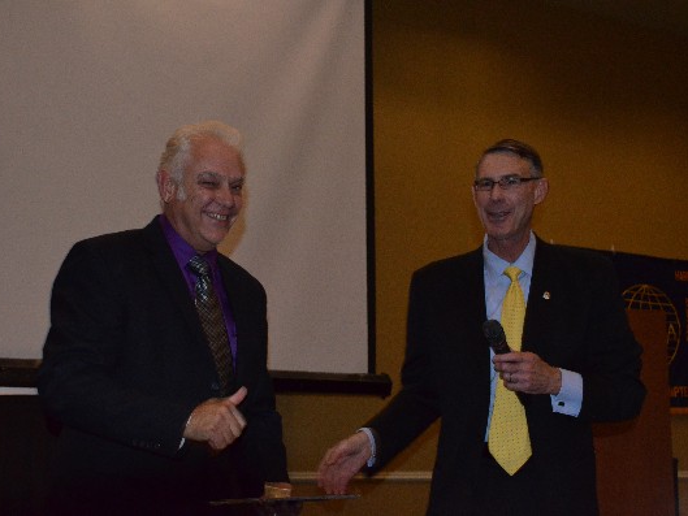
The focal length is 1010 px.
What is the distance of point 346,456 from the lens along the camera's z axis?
288 cm

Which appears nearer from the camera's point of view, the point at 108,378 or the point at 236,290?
the point at 108,378

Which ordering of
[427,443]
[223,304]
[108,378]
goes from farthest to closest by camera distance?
[427,443] → [223,304] → [108,378]

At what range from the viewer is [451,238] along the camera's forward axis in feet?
20.1

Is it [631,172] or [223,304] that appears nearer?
[223,304]

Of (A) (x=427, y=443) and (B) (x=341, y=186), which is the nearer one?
(B) (x=341, y=186)

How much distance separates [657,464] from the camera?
592 cm

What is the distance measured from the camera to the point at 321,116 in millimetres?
4921

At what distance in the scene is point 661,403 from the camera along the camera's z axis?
6.14 m

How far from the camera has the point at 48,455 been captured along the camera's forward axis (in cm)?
401

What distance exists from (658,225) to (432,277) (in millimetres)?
4533

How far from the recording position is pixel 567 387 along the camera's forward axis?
2.73 m

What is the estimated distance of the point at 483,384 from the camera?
2862 mm

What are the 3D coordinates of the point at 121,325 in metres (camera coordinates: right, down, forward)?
(-0.60, 0.18, 2.73)

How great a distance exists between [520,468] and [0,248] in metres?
2.24

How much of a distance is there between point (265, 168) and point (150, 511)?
2.37 m

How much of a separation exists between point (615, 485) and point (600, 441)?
26 centimetres

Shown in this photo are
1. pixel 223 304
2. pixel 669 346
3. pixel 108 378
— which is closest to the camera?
pixel 108 378

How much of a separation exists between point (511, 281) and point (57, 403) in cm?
133

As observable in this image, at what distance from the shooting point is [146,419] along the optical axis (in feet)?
8.10

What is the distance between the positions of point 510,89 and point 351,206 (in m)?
2.05

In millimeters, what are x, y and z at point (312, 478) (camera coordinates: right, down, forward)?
(-162, 1146, 5222)

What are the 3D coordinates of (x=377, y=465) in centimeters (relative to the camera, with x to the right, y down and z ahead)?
(10, 61, 294)
